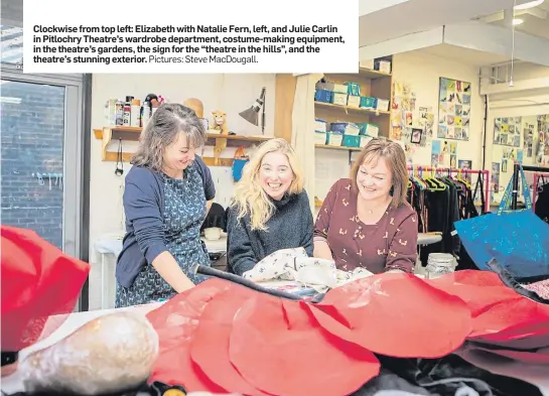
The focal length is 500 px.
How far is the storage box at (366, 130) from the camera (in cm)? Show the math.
Opposite edges: (357, 124), (379, 129)
True span ≈ 23.0 cm
Span in the image = √((379 - 357)² + (129 - 124)²) = 23 px
Distance from the camera = focal length · true span / span in the image = 500 · 23.0 / 23 = 500.0 cm
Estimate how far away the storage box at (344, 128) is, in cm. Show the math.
Opposite edges: (329, 126), (360, 130)
True span ≈ 29.9 cm
Span in the image = √((360 - 329)² + (130 - 126)²) = 31 px
Distance from the camera = focal length · true span / span in the image = 500 · 29.9 / 31 = 482.3 cm
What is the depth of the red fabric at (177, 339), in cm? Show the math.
Opposite edges: (208, 280), (215, 392)
True span ≈ 18.0 cm
Span in the image = √((215 - 208)² + (392 - 280)²) = 112 px
Distance from the camera = focal length · true span / span in the image = 500 · 18.0 / 112 = 80.4 cm
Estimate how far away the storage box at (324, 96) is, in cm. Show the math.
Opposite edges: (314, 95), (332, 95)
True span ≈ 16.5 cm
Span in the image = 332 - 314 = 18 px
Distance from the camera = focal length · true span / span in the image = 500 · 16.5 / 18 = 458.3 cm
